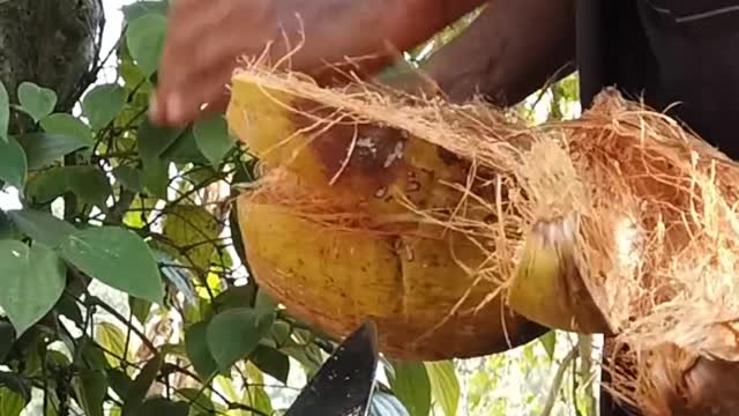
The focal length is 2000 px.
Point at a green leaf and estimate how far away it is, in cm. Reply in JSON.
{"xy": [116, 252], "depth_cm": 158.7}
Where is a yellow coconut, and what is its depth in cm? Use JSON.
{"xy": [378, 249], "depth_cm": 112.5}
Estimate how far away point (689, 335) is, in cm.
94.6
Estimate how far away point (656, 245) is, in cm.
99.6
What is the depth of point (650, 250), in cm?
99.4
